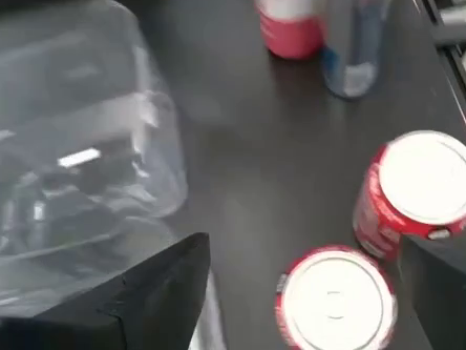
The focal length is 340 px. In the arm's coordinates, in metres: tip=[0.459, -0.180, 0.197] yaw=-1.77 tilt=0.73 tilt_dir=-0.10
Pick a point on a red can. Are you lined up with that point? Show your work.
Red can: pixel (335, 305)
Going straight down, the gripper lands at: (313, 274)
Error right in the picture ≈ 0.010 m
Error up in the picture ≈ -0.014 m
Picture right, in the arm's axes = (cos(yaw), sin(yaw)) = (cos(-1.77), sin(-1.77)) = (-0.198, -0.980)
Picture up, in the arm's axes = (-sin(yaw), cos(yaw)) = (0.980, -0.198)
Move = error right × picture right + error up × picture up = 0.010 × (-0.198, -0.980) + (-0.014) × (0.980, -0.198) = (-0.016, -0.007) m
Goal = tip + move = (0.459, -0.180) + (-0.016, -0.007) = (0.443, -0.187) m
Length of the move = √((-0.016)² + (-0.007)²) = 0.017 m
Lined up (within 0.02 m)? 0.017 < 0.02, so yes
